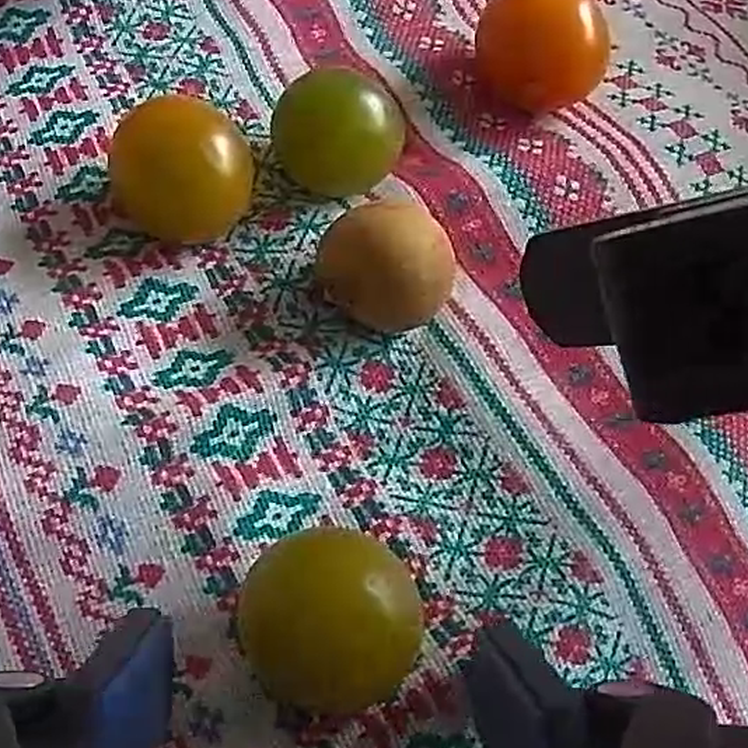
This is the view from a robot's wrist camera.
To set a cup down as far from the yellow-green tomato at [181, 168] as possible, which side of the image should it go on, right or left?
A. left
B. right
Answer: B
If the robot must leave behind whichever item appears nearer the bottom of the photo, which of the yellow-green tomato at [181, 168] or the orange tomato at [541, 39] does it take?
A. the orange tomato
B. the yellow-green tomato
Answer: A
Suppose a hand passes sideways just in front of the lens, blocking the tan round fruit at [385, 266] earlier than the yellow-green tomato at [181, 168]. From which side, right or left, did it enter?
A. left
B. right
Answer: B
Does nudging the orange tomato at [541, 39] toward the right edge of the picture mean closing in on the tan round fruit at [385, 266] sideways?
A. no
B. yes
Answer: A
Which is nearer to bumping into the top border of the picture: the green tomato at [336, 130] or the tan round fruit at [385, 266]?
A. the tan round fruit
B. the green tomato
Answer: B
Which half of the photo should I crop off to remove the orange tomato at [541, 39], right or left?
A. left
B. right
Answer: B
